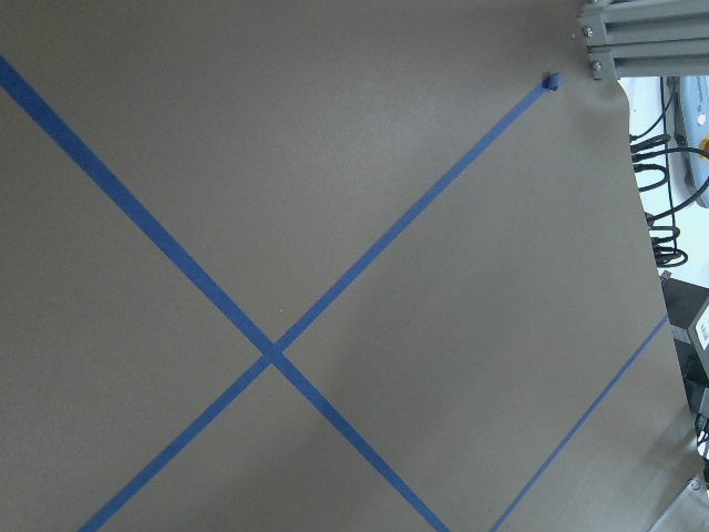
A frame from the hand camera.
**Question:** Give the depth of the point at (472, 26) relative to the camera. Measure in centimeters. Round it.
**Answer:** 38 cm

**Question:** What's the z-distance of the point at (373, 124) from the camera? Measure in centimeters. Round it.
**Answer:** 36 cm

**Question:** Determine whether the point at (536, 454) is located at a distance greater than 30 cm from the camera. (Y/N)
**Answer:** Y

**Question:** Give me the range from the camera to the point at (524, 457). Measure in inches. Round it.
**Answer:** 23 in

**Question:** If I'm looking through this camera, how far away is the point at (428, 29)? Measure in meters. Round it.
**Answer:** 0.36 m

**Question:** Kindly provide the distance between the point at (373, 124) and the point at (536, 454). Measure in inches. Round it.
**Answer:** 17 in

